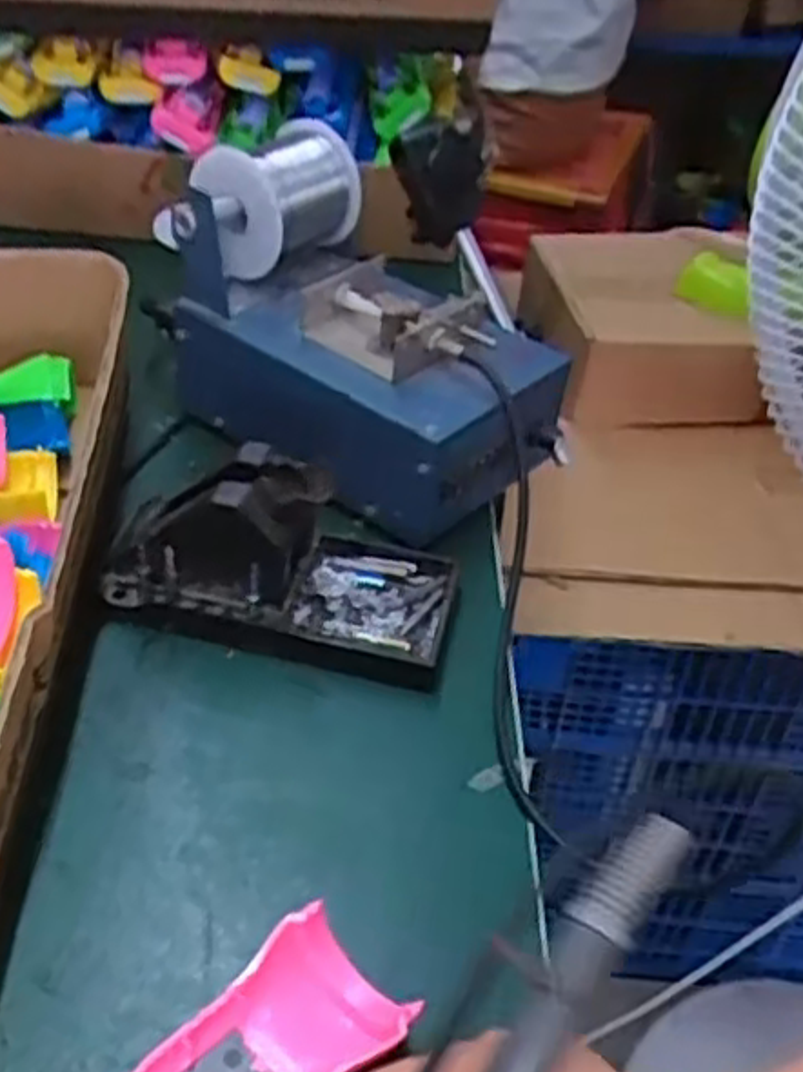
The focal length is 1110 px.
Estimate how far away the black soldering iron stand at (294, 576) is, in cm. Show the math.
Endpoints: (121, 529), (452, 621)
Physical size ≈ 15.3 cm
Size in pixels = √((452 − 121)² + (621 − 529)²) = 344 px
Depth = focal length × physical size ÷ size in pixels = 1110 × 15.3 ÷ 344 = 49.4 cm
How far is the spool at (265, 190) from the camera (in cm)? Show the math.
Endpoints: (216, 224), (359, 167)
Physical size ≈ 8.2 cm
Size in pixels = √((359 − 216)² + (224 − 167)²) = 154 px
Depth = focal length × physical size ÷ size in pixels = 1110 × 8.2 ÷ 154 = 59.1 cm
